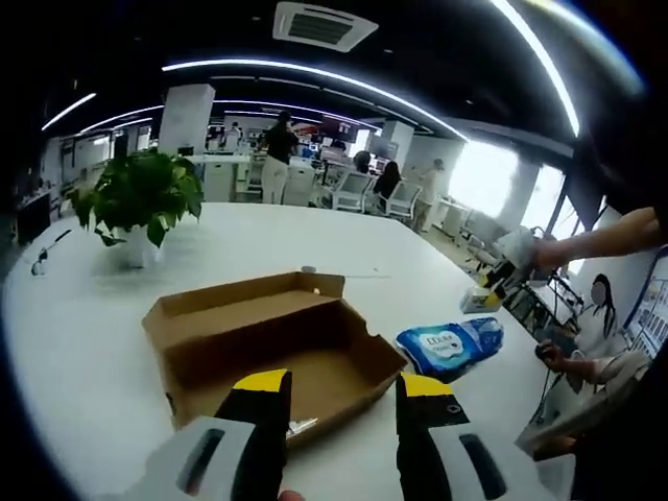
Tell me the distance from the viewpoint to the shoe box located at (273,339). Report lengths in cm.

about 30.8 centimetres

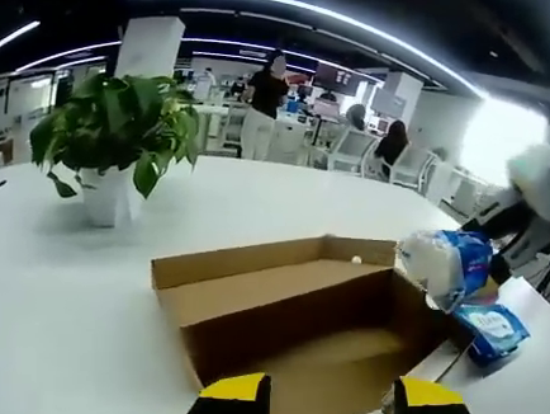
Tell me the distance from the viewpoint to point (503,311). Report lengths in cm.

about 33.6 centimetres

